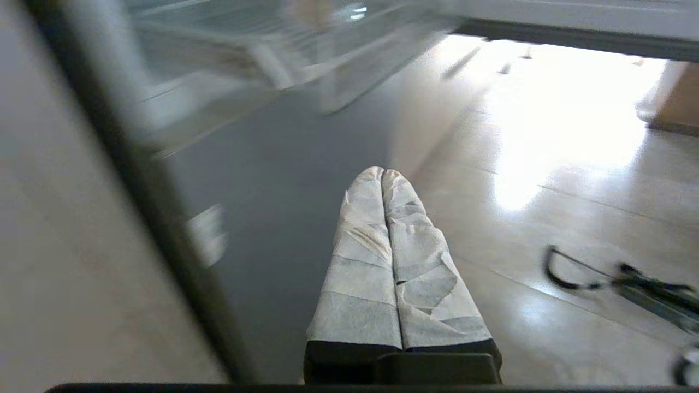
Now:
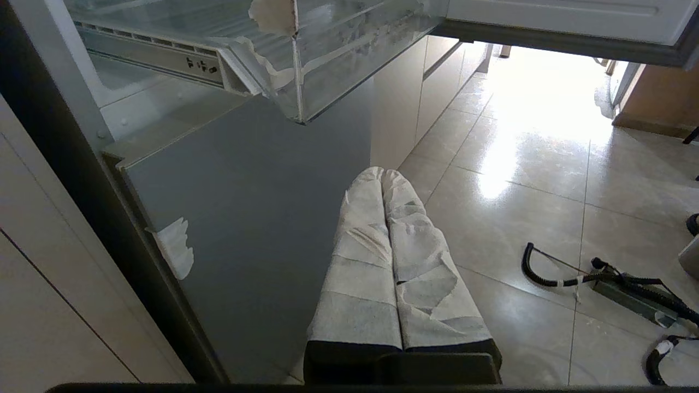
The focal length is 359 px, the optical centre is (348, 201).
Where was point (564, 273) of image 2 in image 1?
[587, 277]
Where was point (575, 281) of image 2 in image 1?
[599, 285]
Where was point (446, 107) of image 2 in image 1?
[468, 109]
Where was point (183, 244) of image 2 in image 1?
[212, 231]
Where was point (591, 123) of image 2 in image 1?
[625, 125]
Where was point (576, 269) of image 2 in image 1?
[600, 273]
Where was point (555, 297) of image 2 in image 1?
[577, 301]
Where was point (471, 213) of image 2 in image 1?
[491, 214]
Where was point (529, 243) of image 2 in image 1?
[551, 246]
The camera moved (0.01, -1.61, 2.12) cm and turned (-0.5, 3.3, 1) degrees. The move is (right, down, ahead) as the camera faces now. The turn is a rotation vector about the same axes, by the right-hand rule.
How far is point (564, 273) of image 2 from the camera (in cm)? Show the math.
Same point in image 1: (587, 277)
Lens distortion: small
Corrected for the turn = (587, 277) rotated by (0.5, -3.3, -1) degrees = (559, 267)
Shift in y = 267 - 273 = -6 px, too small to triangulate
Depth by eye ≈ 119.6 cm
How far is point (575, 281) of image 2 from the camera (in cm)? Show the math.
Same point in image 1: (599, 285)
Lens distortion: small
Corrected for the turn = (599, 285) rotated by (0.5, -3.3, -1) degrees = (570, 275)
Shift in y = 275 - 281 = -6 px, too small to triangulate
Depth by eye ≈ 117.1 cm
